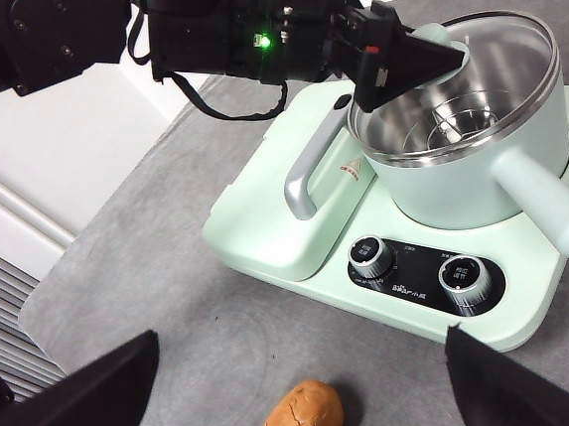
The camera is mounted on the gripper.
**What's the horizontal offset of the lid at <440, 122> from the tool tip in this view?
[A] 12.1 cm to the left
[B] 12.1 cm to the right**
B

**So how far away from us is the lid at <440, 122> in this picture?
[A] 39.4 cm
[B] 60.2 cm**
A

